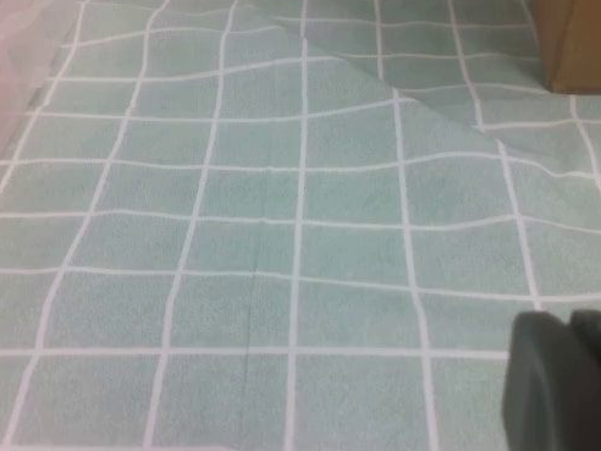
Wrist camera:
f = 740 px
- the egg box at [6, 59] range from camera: 35.2 cm
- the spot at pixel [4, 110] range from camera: 35.7 cm
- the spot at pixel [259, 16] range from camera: 46.2 cm
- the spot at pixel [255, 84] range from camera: 40.8 cm
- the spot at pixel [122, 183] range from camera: 34.9 cm
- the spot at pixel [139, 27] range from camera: 45.8 cm
